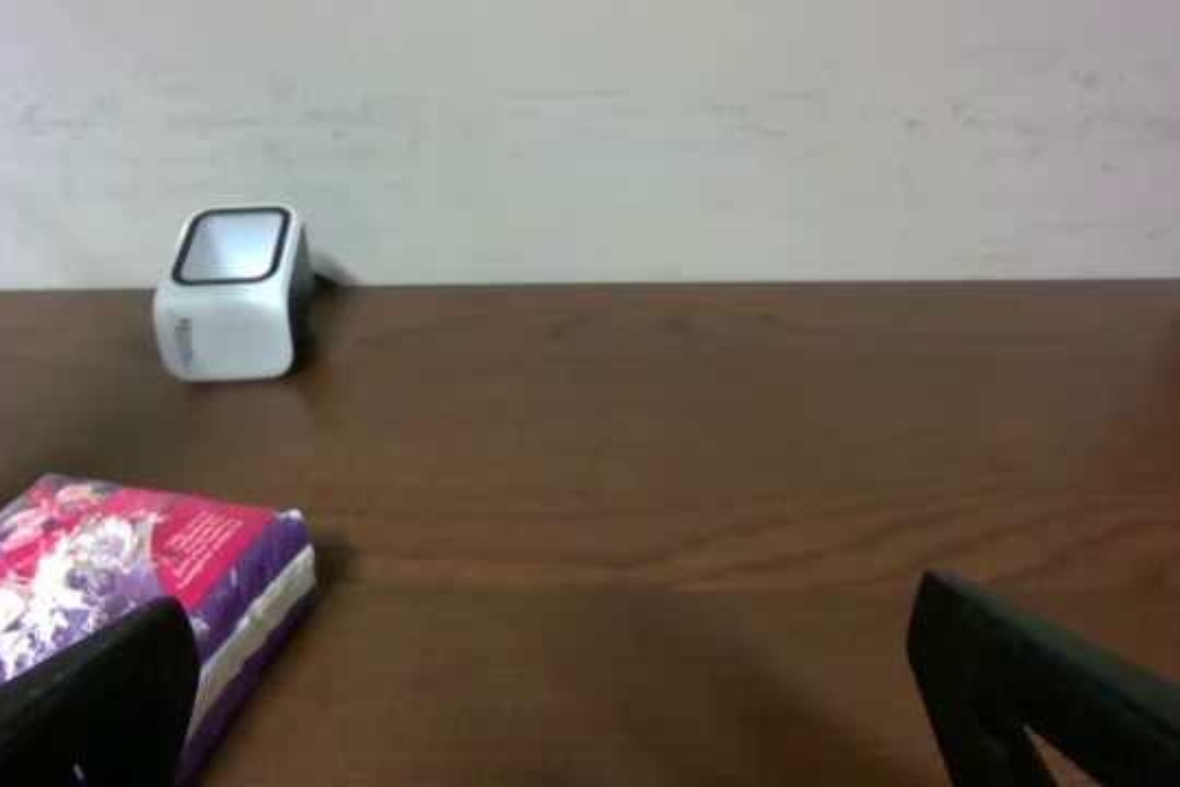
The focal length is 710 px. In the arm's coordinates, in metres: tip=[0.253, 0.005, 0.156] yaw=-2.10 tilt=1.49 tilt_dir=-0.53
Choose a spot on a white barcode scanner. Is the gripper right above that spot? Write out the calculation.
White barcode scanner: pixel (232, 294)
Where the gripper would land: below the picture
Error right in the picture ≈ -0.199 m
Error up in the picture ≈ 0.362 m
Picture right, in the arm's axes = (cos(yaw), sin(yaw)) = (cos(-2.10), sin(-2.10)) = (-0.505, -0.863)
Picture up, in the arm's axes = (-sin(yaw), cos(yaw)) = (0.863, -0.505)
Move = error right × picture right + error up × picture up = -0.199 × (-0.505, -0.863) + 0.362 × (0.863, -0.505) = (0.413, -0.011) m
New position = tip + move = (0.253, 0.005) + (0.413, -0.011) = (0.666, -0.006) m
Length of the move = √(0.413² + (-0.011)²) = 0.413 m
Lined up (within 0.02 m)? 0.413 ≥ 0.02, so no
